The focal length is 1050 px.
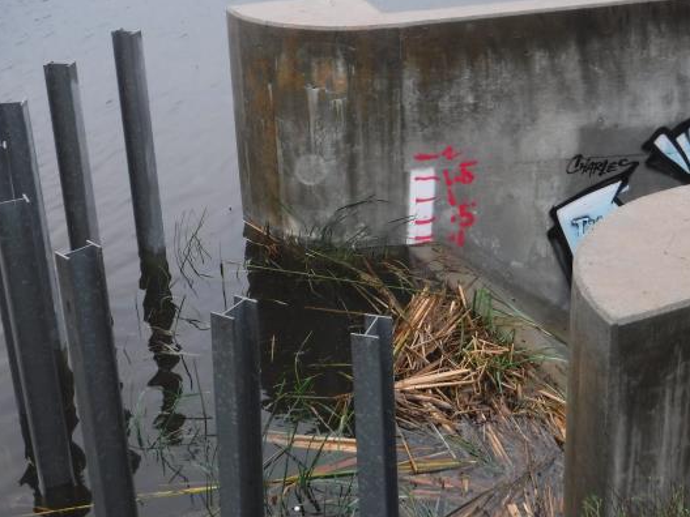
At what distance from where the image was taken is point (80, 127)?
331 inches

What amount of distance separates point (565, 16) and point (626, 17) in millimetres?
576

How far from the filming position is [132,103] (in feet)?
30.0

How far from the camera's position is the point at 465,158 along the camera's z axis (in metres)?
9.07

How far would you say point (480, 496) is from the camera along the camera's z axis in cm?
603

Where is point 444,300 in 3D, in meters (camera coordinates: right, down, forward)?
(0.81, 0.34, 8.44)

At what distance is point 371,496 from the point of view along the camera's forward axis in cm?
433

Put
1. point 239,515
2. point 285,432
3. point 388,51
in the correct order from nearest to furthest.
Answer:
point 239,515, point 285,432, point 388,51

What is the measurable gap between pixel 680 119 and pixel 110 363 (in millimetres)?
6063

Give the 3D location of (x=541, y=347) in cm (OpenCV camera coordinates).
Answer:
(144, 66, 763)

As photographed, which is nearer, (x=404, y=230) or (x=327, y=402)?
(x=327, y=402)

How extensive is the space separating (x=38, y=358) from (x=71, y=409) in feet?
6.46

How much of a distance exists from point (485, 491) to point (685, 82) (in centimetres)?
481

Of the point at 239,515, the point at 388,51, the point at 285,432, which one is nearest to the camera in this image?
the point at 239,515

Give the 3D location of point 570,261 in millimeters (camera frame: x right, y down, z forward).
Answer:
(2104, 30, 9706)

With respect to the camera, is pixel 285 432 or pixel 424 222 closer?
pixel 285 432

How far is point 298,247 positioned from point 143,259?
1529 mm

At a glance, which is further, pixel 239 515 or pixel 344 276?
pixel 344 276

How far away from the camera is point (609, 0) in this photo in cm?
884

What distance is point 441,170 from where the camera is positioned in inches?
357

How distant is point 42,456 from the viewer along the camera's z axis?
6.39 metres

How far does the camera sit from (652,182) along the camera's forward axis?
957 cm

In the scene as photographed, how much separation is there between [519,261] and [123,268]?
146 inches
